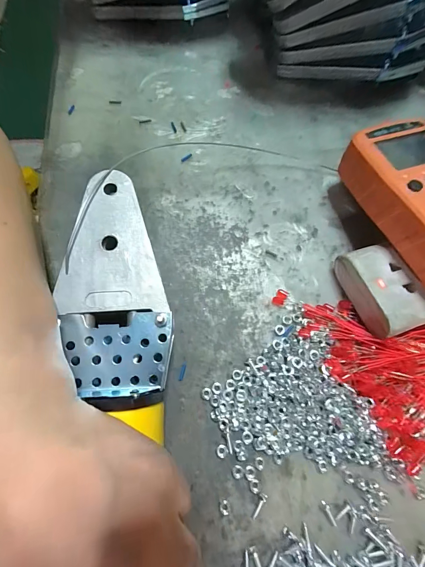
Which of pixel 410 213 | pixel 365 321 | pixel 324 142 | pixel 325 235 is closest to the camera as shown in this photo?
pixel 410 213

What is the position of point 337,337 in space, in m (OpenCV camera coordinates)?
(0.085, 0.037, 0.200)

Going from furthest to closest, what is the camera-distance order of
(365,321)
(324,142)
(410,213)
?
1. (324,142)
2. (365,321)
3. (410,213)

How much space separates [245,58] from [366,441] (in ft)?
1.127

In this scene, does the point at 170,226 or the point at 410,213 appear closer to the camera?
the point at 410,213

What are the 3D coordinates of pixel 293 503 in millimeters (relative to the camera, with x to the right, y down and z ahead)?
(49, 133, 177)

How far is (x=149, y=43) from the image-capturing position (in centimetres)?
28.1

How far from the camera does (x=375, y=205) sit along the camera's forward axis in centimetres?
19.8

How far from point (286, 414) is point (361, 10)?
0.300 metres

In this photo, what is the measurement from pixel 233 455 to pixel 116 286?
4.94 inches

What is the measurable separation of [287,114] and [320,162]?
0.190ft

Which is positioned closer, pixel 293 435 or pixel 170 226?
pixel 293 435

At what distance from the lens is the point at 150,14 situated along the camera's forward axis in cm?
27.4

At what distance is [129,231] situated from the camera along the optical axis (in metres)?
0.179

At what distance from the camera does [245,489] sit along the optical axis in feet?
0.584

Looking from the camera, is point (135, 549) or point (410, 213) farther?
point (410, 213)

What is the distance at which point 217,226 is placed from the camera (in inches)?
9.02

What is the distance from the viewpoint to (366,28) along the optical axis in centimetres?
23.2

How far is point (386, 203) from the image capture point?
0.190 m

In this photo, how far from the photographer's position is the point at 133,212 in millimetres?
182

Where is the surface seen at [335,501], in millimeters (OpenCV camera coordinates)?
(75, 133, 178)

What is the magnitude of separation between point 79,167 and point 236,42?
20.4 centimetres

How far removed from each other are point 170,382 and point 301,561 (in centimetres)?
12.2
